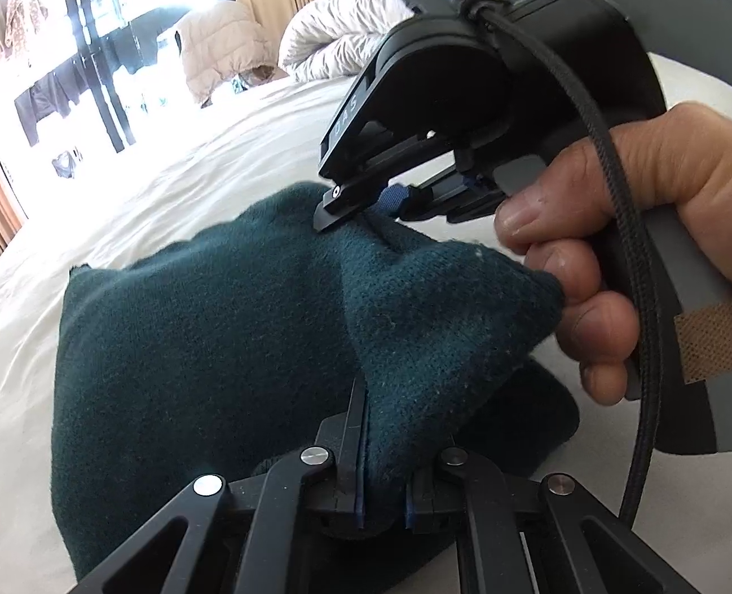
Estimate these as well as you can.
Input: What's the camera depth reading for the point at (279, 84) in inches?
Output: approx. 43.5in
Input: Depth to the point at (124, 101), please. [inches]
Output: approx. 65.2in
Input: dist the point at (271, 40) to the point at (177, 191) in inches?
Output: approx. 70.3in
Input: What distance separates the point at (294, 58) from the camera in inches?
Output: approx. 37.2in
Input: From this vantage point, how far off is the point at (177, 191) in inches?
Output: approx. 18.7in
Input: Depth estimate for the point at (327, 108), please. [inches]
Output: approx. 24.7in
